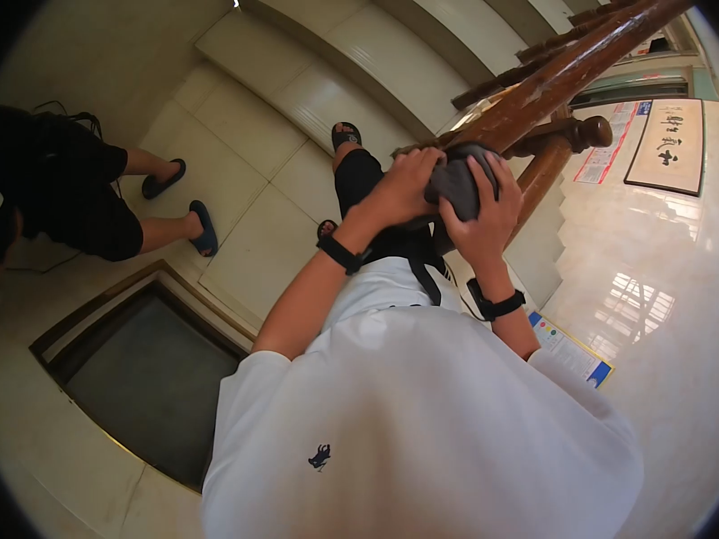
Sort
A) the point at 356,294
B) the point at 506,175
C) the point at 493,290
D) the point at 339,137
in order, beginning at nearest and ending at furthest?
the point at 506,175 < the point at 493,290 < the point at 356,294 < the point at 339,137

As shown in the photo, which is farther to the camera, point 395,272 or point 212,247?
point 212,247

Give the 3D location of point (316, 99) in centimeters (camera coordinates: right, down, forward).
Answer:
(-18.7, -71.6, 99.4)

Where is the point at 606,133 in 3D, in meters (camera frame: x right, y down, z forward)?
(0.625, -0.351, 0.421)

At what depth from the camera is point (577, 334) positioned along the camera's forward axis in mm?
1371

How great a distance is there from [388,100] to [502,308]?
34.86 inches

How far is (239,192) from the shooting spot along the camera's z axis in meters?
1.19

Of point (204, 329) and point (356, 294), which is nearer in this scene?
point (356, 294)

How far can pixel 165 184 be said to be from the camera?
3.568ft

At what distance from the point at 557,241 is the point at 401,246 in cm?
164.8

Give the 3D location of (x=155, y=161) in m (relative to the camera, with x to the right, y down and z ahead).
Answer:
(-0.951, -0.505, 0.953)

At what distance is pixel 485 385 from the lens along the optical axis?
23.6 cm

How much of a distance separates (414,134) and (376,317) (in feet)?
2.67

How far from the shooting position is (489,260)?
13.54 inches

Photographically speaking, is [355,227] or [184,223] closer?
[355,227]

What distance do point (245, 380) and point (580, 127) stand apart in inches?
35.50

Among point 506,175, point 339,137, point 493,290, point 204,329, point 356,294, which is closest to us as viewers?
point 506,175

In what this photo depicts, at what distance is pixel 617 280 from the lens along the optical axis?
3.759 feet

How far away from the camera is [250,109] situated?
3.582 ft

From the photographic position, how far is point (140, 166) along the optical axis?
3.067 ft

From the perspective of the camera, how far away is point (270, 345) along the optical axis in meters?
0.34

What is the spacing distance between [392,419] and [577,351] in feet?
4.92

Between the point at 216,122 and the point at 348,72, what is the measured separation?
0.68m
